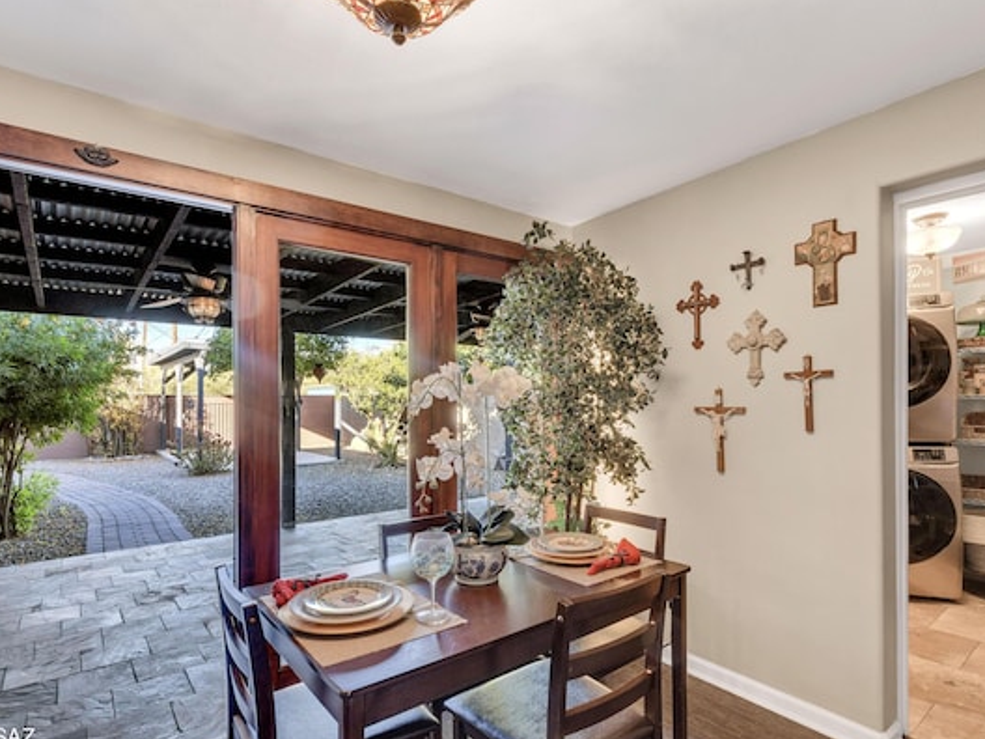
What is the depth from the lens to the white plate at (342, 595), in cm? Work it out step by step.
Edges: (300, 603), (396, 591)
Physical size across the view ≈ 28.7 cm
Apparent size = √((396 − 300)² + (603 − 591)²) = 97 px
Focal length ≈ 520 px
Depth = focal length × physical size / apparent size = 520 × 28.7 / 97 = 153.9 cm
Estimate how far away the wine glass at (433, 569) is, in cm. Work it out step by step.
Edges: (432, 529), (432, 626)
Physical size across the view ≈ 30.2 cm
Apparent size = 626 − 529 = 97 px
Depth = focal length × physical size / apparent size = 520 × 30.2 / 97 = 161.9 cm
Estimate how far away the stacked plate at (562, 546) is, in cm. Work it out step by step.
Edges: (527, 548), (608, 548)
Physical size across the view ≈ 31.8 cm
Apparent size = 608 − 527 = 81 px
Depth = focal length × physical size / apparent size = 520 × 31.8 / 81 = 204.1 cm
